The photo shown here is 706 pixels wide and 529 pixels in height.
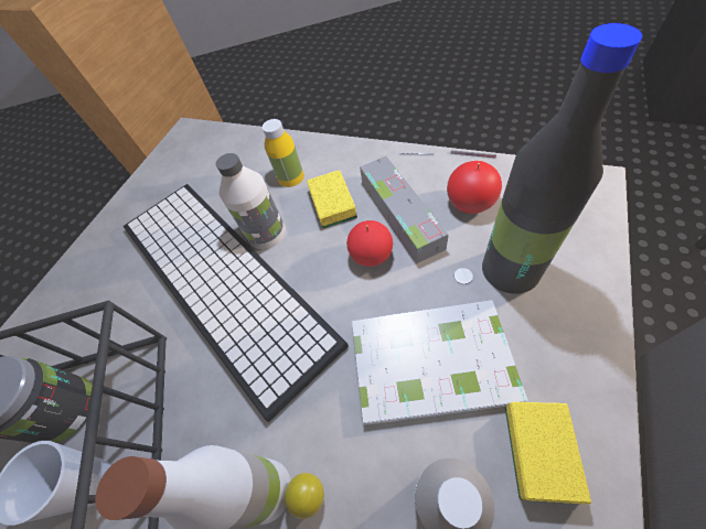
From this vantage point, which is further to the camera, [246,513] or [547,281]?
[547,281]

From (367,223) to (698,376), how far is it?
0.845m

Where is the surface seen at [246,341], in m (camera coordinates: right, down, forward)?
(-0.138, 0.100, 0.471)

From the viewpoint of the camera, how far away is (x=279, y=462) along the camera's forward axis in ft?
1.328

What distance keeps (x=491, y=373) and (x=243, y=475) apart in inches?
10.98

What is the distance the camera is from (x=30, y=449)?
1.209ft

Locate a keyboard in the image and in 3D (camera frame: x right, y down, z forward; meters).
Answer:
(236, 300), at (-0.162, 0.050, 0.506)

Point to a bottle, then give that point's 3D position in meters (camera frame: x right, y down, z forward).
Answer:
(195, 489), at (-0.104, 0.149, 0.240)

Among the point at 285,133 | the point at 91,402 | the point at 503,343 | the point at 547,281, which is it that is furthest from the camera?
the point at 285,133

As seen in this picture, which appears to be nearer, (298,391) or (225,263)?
(298,391)

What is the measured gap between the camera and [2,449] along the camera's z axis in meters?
0.455

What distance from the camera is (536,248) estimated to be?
0.387 meters

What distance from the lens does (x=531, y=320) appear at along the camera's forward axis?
45.3 cm

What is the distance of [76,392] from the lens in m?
0.443

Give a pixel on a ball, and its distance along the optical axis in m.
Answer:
[303, 495], 0.351 m

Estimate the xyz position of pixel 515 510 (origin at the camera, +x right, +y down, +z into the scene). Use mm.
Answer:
(159, 241, 354)

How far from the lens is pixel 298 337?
0.463 m

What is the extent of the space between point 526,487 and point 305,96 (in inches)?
78.95

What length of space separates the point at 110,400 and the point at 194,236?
0.837 ft

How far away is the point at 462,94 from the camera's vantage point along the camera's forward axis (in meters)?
1.783
